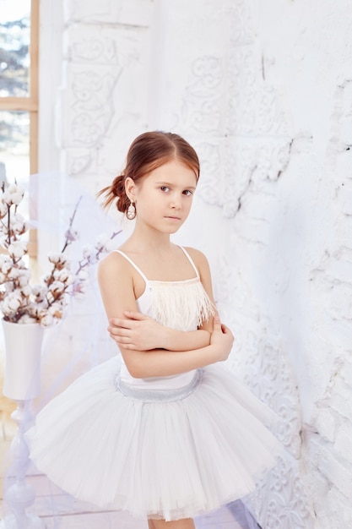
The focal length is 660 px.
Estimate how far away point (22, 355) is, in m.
1.881
